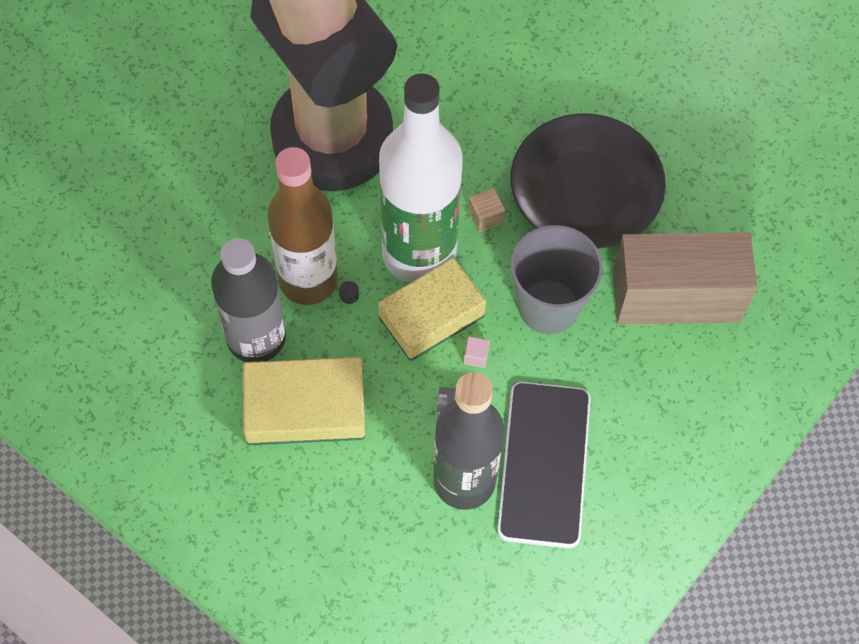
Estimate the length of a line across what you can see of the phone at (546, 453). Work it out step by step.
True span ≈ 16.0 cm
Opposite edges: (538, 544), (553, 385)
Span in pixels = √((553 - 538)² + (544 - 385)²) = 160 px
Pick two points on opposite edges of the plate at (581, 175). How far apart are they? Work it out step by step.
True span ≈ 15.9 cm
Opposite edges: (515, 154), (662, 201)
Span in pixels = √((662 - 515)² + (201 - 154)²) = 154 px
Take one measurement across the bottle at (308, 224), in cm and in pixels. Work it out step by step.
True span ≈ 5.7 cm
Opposite edges: (270, 229), (332, 222)
Span in pixels = √((332 - 270)² + (229 - 222)²) = 62 px
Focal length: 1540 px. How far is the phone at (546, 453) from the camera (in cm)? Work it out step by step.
Depth = focal length × true span / span in pixels = 1540 × 16.0 / 160 = 154.0 cm
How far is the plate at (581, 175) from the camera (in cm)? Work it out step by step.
Depth = focal length × true span / span in pixels = 1540 × 15.9 / 154 = 159.0 cm
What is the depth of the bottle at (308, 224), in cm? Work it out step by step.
Depth = focal length × true span / span in pixels = 1540 × 5.7 / 62 = 141.6 cm
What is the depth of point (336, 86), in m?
1.432
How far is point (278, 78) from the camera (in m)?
1.655
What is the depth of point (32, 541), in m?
2.146
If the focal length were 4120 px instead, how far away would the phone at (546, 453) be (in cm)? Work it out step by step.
Depth = focal length × true span / span in pixels = 4120 × 16.0 / 160 = 412.0 cm
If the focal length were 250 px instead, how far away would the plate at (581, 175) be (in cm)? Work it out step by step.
Depth = focal length × true span / span in pixels = 250 × 15.9 / 154 = 25.8 cm
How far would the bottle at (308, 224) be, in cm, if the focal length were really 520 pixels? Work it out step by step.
Depth = focal length × true span / span in pixels = 520 × 5.7 / 62 = 47.8 cm
